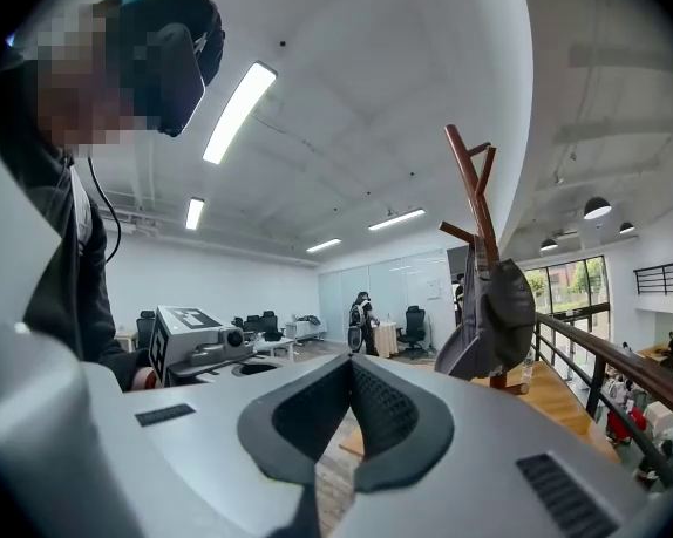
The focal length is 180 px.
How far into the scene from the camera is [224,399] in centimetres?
5.2

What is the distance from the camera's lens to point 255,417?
47 millimetres

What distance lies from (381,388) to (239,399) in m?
0.06

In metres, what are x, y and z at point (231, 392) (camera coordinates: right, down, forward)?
(-0.042, 0.048, 0.057)

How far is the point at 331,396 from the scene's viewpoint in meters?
0.08

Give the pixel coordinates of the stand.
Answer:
(475, 198)

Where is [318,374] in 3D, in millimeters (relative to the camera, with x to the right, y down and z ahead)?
(-10, 52, 79)

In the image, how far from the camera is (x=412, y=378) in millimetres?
70

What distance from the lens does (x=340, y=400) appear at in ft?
0.29

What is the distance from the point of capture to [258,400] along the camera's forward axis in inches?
2.18

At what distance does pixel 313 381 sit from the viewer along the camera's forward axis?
73mm

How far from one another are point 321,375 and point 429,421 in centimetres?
5.2

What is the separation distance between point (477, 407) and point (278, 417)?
0.244 feet

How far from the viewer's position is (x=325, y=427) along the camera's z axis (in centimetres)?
7.6
